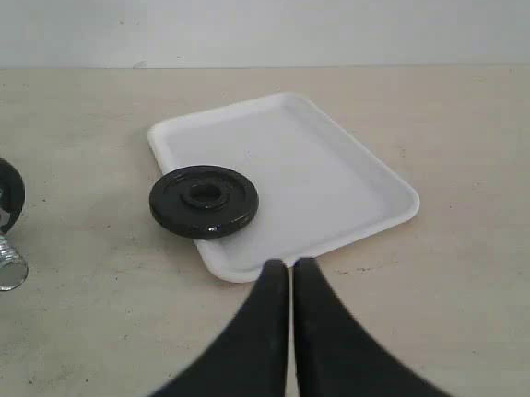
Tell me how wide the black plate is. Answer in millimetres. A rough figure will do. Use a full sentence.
The true width of the black plate is 90 mm.

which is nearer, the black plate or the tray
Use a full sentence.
Comparing the black plate with the tray, the nearer to the camera is the black plate.

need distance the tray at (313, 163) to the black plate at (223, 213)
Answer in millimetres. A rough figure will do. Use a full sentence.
Measured in 3D, the distance from the tray to the black plate is 131 mm.

